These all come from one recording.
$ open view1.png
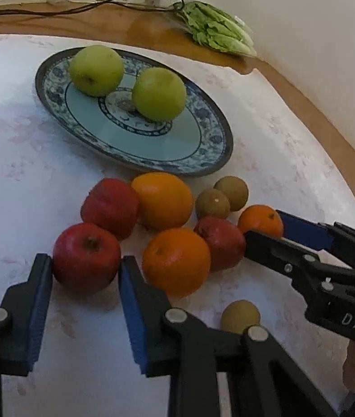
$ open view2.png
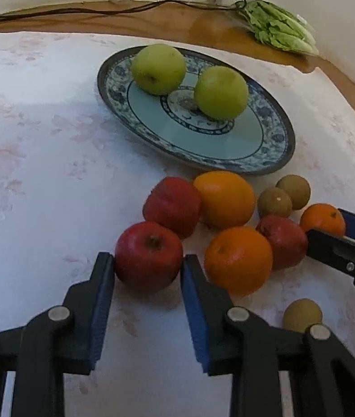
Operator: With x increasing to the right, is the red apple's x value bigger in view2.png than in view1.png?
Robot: yes
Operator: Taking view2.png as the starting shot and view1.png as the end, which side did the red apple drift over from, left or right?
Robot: right
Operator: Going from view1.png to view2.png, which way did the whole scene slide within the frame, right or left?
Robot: right
